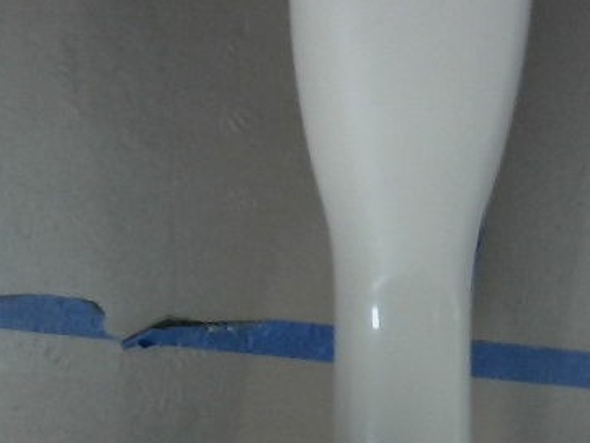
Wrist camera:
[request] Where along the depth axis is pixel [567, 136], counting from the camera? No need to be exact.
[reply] 17 centimetres
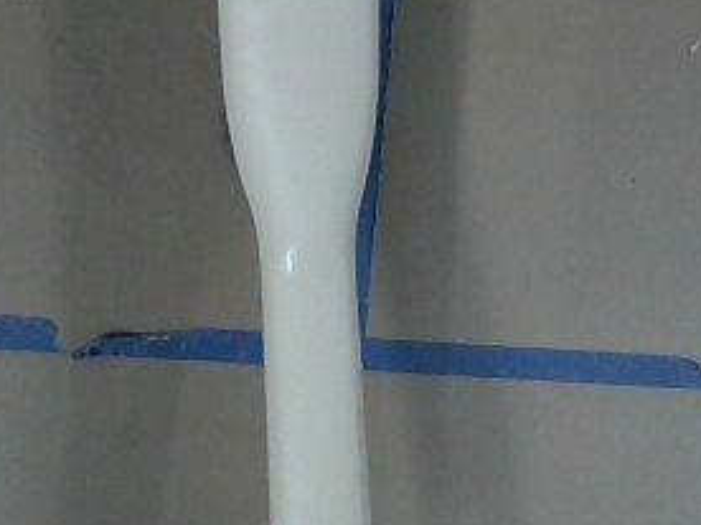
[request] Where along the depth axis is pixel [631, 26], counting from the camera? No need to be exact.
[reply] 34 centimetres
